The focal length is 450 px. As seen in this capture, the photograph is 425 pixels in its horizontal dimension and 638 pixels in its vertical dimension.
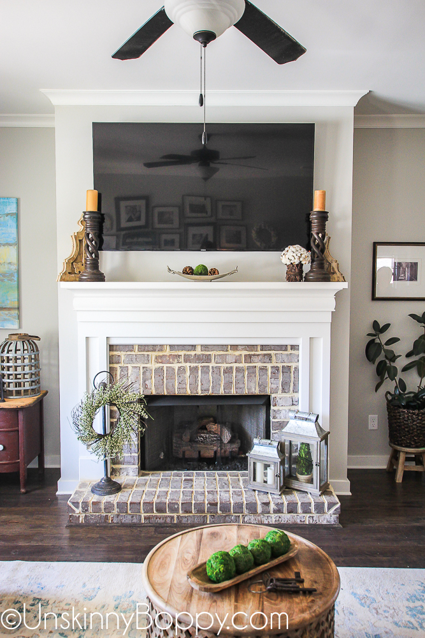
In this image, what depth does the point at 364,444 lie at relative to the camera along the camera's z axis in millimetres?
3613

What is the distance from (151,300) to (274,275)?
85cm

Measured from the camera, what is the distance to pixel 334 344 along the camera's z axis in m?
3.12

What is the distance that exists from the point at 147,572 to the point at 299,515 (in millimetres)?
1394

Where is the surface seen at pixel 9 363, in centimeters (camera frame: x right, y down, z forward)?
(-141, 31, 315)

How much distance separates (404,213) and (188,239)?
1.73 meters

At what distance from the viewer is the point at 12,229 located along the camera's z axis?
3.50 meters

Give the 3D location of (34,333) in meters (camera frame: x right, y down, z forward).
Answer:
(-1.40, 0.11, 3.57)

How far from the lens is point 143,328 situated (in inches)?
117

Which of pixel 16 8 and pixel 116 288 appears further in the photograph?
pixel 116 288

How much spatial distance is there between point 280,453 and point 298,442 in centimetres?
14

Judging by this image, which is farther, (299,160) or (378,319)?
(378,319)

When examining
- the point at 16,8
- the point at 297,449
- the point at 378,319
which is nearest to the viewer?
the point at 16,8

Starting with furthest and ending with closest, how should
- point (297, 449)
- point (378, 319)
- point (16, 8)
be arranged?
point (378, 319) > point (297, 449) > point (16, 8)

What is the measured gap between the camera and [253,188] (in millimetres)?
2982

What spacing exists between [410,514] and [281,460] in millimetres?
906

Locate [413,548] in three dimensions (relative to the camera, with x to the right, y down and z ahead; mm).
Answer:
(1104, 1264, 2492)

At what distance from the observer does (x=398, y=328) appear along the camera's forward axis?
11.7ft

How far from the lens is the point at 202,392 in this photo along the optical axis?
9.94 feet

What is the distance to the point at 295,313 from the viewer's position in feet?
9.73

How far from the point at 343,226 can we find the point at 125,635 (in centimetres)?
261

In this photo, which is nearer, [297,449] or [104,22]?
[104,22]

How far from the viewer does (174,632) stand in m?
1.41
